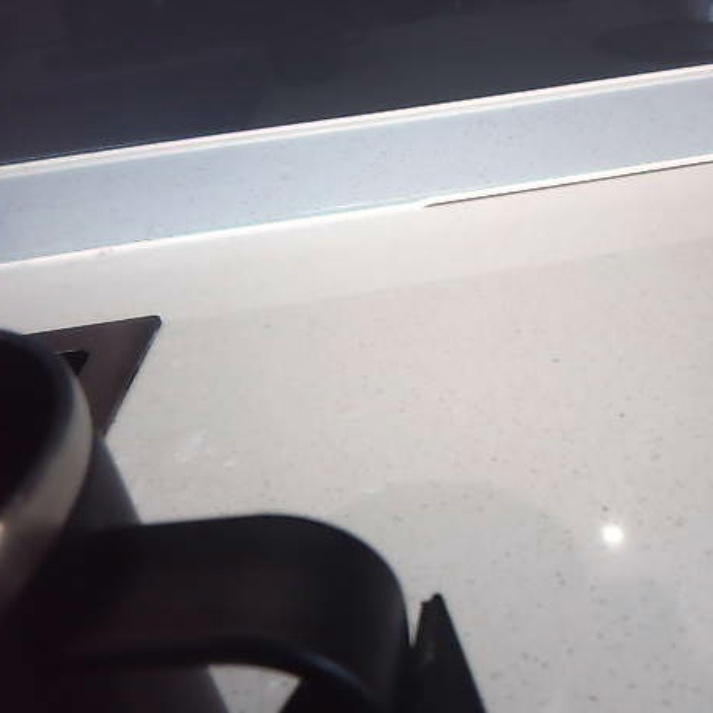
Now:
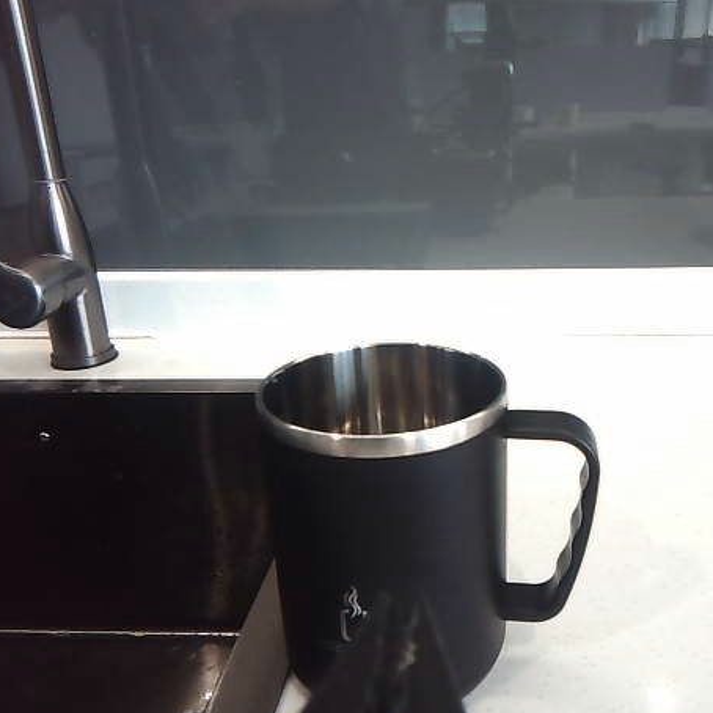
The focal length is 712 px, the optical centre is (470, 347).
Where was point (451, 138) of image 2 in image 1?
out of view
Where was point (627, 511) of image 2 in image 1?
[532, 520]
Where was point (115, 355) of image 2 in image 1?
out of view
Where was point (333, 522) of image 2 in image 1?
out of view
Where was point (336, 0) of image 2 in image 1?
out of view
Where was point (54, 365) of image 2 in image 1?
out of view
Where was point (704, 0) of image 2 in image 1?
out of view
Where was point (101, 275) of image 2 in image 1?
out of view
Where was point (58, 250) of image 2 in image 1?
out of view
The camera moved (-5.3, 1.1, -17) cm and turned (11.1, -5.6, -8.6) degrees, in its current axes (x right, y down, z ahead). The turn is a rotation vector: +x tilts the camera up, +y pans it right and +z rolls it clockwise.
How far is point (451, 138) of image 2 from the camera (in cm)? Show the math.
Match in image 1: out of view, so can't triangulate
Estimated depth ≈ 58.7 cm
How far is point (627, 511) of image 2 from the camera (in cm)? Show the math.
Match in image 1: (532, 520)
Lens distortion: small
Without the rotation = (532, 520) rotated by (-11.1, 5.6, 8.6) degrees = (570, 692)
Parallax in y = 692 - 511 = 181 px
Pixels from centre = 692 - 347 = 345 px
Depth = (focal length * move down - pixels from centre * move ahead) / parallax = (712 * 1.1 - 345 * (-17)) / 181 = (783.2 - (-5865)) / 181 = 6648.2 / 181 = 36.7 cm
